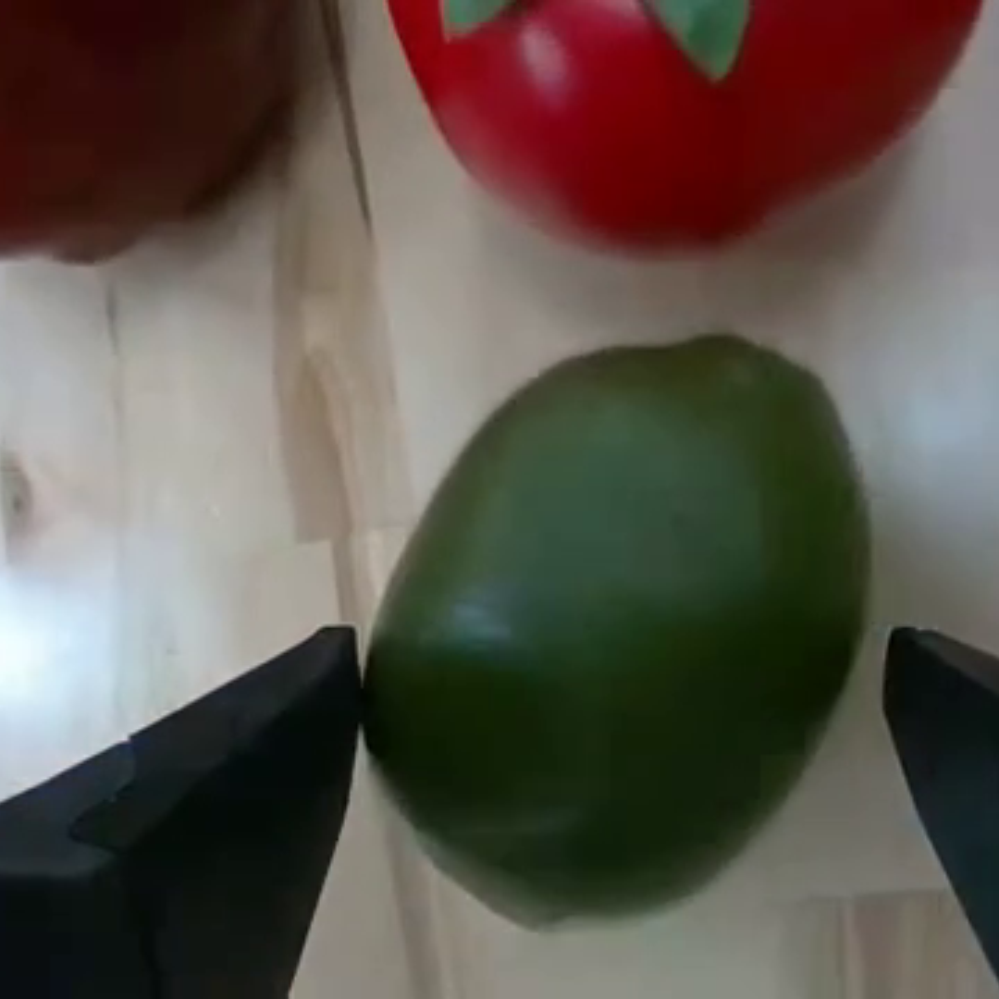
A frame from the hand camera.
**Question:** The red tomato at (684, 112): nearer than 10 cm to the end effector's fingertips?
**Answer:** yes

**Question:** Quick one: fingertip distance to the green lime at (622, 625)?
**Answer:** Approximately 0.9 in.

